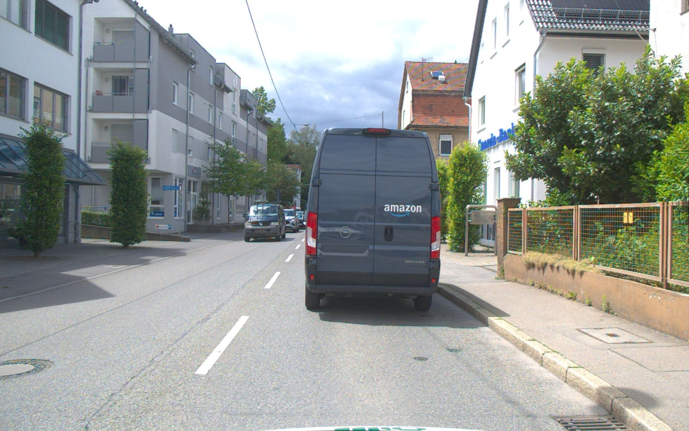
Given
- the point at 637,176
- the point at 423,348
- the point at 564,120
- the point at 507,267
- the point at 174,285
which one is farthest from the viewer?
the point at 507,267

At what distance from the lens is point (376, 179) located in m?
8.30

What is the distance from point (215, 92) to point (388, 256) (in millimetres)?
40287

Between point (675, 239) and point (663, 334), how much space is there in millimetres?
1103

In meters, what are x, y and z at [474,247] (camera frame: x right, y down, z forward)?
(4.65, 1.26, 21.70)

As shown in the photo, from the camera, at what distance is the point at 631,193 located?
10.2 m

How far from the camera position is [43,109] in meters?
25.2

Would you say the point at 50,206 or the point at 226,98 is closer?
the point at 50,206

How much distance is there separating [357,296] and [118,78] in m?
31.9

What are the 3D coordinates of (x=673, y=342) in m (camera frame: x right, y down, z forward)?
(3.57, 1.37, 6.40)

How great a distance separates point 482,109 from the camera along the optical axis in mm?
27223

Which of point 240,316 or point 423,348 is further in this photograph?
point 240,316

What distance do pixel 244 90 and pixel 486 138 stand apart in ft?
116

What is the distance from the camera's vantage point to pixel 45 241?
16670 millimetres

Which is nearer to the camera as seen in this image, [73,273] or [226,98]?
[73,273]

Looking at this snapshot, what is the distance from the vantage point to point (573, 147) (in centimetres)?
1104

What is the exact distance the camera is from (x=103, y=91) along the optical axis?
35.7 metres

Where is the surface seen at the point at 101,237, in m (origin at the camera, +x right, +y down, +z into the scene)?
(-12.72, 1.27, 29.55)

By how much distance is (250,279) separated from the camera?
43.1 feet

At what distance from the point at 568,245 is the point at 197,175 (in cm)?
3458

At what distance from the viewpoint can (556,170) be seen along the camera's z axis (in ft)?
39.6

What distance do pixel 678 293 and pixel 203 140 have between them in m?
39.5

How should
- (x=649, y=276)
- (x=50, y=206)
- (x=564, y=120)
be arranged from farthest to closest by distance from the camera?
(x=50, y=206) > (x=564, y=120) > (x=649, y=276)
